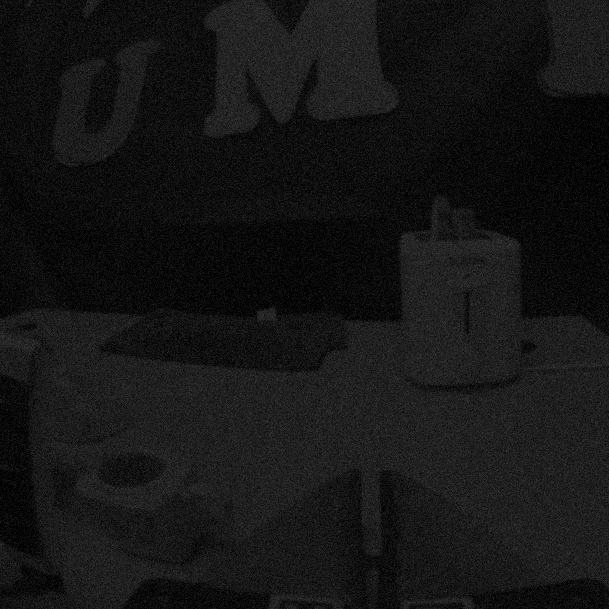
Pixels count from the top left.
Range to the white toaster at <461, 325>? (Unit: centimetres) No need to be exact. 46 cm
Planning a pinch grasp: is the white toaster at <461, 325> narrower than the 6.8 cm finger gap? No
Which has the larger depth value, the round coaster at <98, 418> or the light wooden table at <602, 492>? The round coaster
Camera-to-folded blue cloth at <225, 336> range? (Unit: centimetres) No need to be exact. 64 cm
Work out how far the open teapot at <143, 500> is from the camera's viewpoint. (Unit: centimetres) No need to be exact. 20 cm
